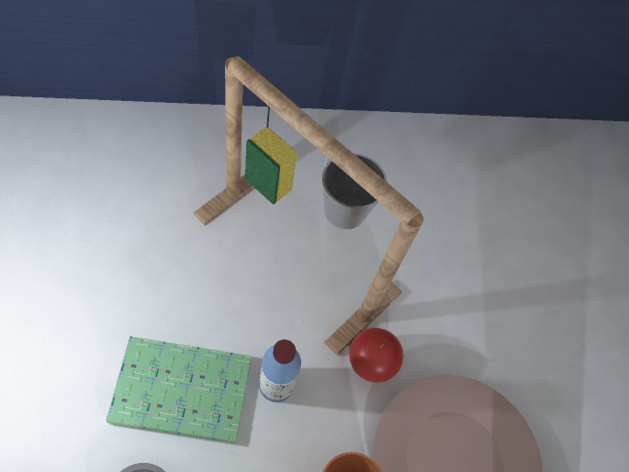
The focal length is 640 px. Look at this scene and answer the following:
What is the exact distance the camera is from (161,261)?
106.8 cm

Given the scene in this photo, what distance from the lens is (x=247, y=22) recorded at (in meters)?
1.061

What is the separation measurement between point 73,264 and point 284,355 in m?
0.430

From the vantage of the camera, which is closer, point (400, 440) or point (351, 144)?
point (400, 440)

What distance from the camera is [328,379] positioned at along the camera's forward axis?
1005 millimetres

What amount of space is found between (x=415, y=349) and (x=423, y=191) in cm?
31.2

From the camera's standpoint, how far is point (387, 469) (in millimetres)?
937

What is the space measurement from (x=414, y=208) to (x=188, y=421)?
1.523ft

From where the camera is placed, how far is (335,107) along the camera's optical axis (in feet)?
4.147

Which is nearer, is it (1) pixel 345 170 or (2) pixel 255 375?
(1) pixel 345 170

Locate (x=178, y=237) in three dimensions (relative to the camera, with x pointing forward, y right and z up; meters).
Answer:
(1.093, -0.235, -0.002)

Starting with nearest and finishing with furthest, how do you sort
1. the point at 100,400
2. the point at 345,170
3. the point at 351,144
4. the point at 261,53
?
1. the point at 345,170
2. the point at 100,400
3. the point at 261,53
4. the point at 351,144

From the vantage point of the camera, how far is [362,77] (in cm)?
119.1

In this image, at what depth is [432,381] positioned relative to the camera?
3.295 feet

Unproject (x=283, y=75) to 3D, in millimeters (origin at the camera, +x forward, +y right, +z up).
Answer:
(1177, -58, 297)

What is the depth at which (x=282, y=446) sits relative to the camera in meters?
0.948

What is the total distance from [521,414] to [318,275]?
1.278ft
